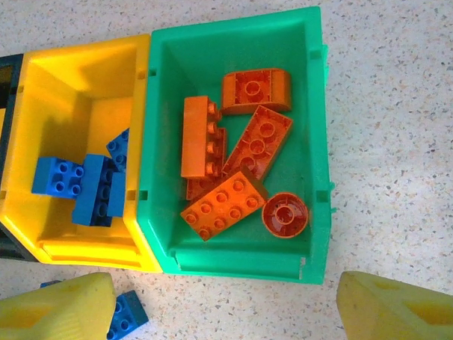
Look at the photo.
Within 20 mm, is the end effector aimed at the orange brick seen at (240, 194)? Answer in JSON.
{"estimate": false}
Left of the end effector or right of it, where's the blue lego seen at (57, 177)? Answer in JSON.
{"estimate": "left"}
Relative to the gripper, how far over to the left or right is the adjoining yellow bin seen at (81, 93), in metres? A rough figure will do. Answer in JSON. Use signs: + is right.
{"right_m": -0.14}
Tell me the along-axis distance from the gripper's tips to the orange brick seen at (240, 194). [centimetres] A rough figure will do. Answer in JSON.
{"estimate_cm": 12}
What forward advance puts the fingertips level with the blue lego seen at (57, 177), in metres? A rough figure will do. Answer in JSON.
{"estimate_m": 0.15}
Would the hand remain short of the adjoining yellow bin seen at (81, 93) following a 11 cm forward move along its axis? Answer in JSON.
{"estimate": true}
